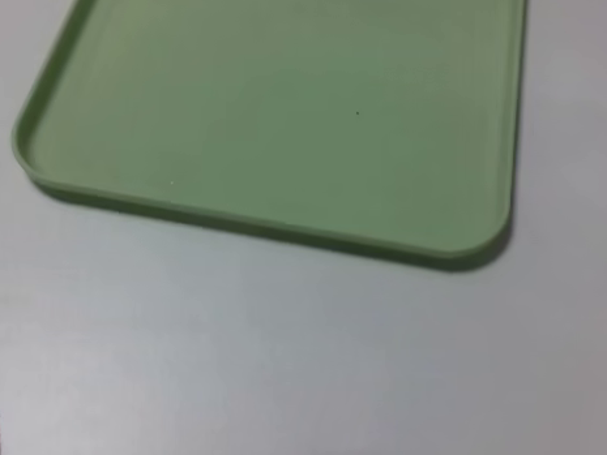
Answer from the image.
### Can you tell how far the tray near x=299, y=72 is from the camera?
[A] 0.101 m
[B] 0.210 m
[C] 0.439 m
[C]

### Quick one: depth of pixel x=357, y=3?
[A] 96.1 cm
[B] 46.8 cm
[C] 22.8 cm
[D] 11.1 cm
[B]

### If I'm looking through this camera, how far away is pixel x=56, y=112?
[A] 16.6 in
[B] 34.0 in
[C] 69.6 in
[A]

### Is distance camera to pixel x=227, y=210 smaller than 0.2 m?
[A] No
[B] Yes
[A]

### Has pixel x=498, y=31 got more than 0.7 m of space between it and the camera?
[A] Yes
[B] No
[B]

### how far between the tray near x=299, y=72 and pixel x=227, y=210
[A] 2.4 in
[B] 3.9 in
[B]

